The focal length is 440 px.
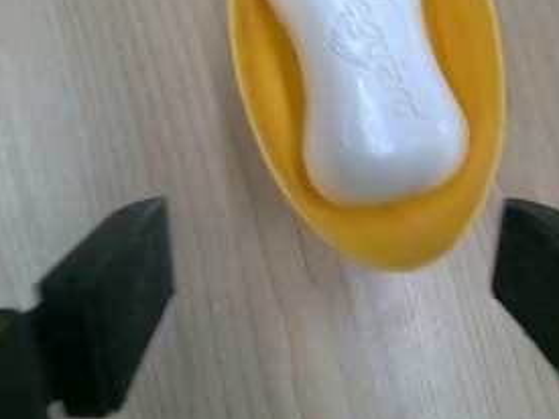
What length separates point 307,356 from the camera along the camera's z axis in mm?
177

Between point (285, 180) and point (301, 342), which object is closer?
point (285, 180)

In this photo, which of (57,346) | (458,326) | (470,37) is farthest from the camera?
(458,326)

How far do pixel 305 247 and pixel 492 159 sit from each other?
80mm

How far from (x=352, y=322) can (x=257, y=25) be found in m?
0.116

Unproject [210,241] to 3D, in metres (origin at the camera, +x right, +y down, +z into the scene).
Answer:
(-0.027, 0.012, 0.178)

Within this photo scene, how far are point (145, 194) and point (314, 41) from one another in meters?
0.093

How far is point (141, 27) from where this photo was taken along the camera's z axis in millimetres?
179

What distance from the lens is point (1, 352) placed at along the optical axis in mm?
60

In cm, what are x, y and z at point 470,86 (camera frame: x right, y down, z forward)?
(5.7, -3.7, 12.9)

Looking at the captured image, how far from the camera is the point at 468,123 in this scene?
0.129m

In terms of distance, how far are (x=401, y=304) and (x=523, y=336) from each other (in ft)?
0.170

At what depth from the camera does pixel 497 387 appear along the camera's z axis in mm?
176

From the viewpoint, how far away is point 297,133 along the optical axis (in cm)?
13.5

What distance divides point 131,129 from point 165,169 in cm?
2.1

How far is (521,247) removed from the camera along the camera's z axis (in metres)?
0.085

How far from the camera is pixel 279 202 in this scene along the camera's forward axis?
17.8 cm

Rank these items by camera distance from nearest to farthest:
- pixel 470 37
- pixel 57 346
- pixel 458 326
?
pixel 57 346, pixel 470 37, pixel 458 326

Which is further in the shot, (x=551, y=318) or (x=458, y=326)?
(x=458, y=326)

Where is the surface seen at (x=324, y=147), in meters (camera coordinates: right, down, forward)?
(0.013, -0.018, 0.126)

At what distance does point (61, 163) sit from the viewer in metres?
0.179

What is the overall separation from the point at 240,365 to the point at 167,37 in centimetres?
13.5

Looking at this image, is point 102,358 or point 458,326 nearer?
point 102,358
